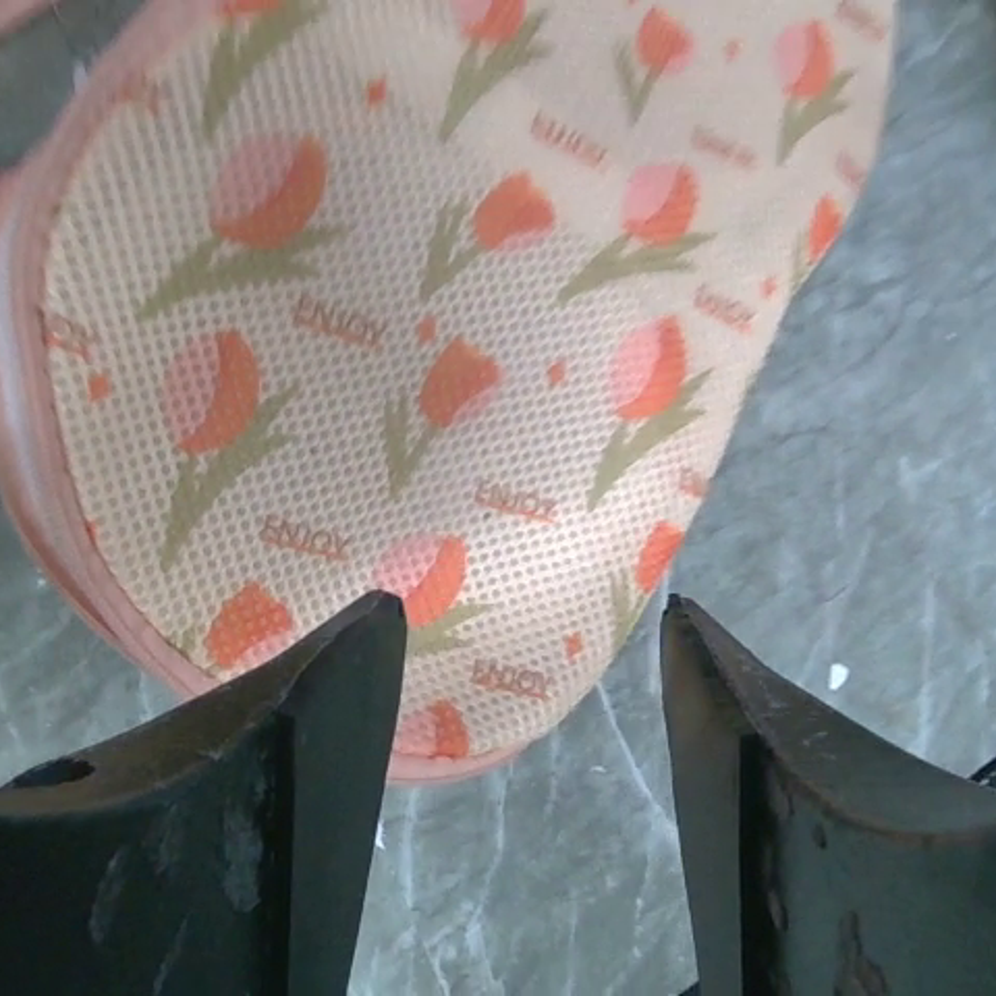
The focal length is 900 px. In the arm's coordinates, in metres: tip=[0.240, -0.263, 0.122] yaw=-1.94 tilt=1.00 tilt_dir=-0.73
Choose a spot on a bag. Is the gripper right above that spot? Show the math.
Bag: at (401, 243)
Where the gripper would land: (351, 572)
Gap right in the picture ≈ 0.002 m
Gap up in the picture ≈ 0.081 m
Picture right, in the arm's axes = (cos(yaw), sin(yaw)) = (cos(-1.94), sin(-1.94)) = (-0.361, -0.933)
Picture up, in the arm's axes = (-sin(yaw), cos(yaw)) = (0.933, -0.361)
Move = gap right · picture right + gap up · picture up = 0.002 · (-0.361, -0.933) + 0.081 · (0.933, -0.361) = (0.075, -0.031) m
Target = tip + move = (0.240, -0.263) + (0.075, -0.031) = (0.315, -0.294) m
Length of the move = √(0.075² + (-0.031)²) = 0.081 m
Lined up (within 0.02 m)? 0.081 ≥ 0.02, so no
